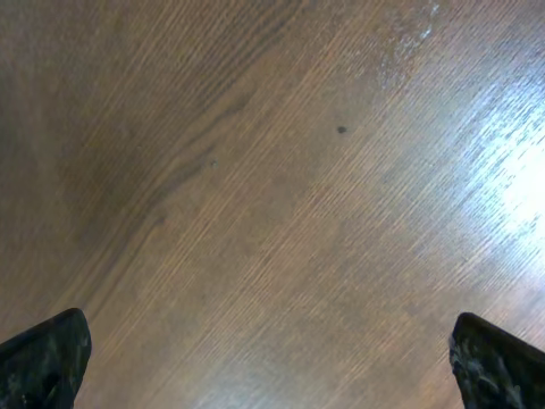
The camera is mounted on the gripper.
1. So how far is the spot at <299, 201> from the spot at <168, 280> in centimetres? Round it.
11 centimetres
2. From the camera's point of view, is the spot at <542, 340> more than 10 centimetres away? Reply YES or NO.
YES
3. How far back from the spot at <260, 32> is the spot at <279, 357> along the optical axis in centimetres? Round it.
5 centimetres
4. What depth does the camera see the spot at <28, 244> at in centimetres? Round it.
26 centimetres
